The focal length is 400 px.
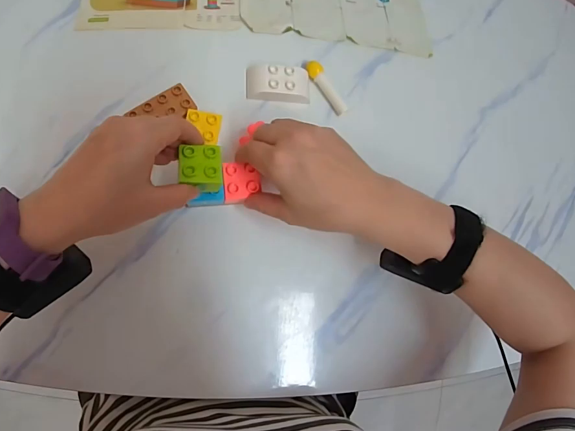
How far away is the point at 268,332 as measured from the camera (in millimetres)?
344

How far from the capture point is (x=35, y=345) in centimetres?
29.4

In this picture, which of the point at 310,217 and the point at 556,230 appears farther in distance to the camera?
the point at 556,230

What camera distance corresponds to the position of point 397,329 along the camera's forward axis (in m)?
0.372

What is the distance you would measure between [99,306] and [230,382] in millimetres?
137

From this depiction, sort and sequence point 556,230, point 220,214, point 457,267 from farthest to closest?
point 556,230, point 220,214, point 457,267

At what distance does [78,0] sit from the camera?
353 mm

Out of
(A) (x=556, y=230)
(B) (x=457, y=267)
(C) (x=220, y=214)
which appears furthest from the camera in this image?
(A) (x=556, y=230)

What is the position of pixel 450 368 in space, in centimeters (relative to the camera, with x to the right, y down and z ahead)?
(18.7, 16.1, 38.9)

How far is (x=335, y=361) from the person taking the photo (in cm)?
35.8

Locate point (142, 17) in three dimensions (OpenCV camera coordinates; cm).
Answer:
(-14.4, -21.4, 36.7)

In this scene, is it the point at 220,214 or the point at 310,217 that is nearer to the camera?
the point at 310,217

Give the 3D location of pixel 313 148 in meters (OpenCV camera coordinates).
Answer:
(0.019, -0.045, 0.272)

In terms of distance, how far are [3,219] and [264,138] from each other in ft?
0.623

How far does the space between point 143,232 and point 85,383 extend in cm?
15.3

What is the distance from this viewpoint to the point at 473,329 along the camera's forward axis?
1.291 feet

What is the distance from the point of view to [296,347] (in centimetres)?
35.0

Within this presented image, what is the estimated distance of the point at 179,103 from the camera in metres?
0.348

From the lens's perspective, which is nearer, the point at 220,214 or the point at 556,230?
the point at 220,214

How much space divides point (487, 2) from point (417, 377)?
519 millimetres

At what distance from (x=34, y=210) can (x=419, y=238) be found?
251 millimetres

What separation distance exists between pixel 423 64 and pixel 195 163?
12.19 inches

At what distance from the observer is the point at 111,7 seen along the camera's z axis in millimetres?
361
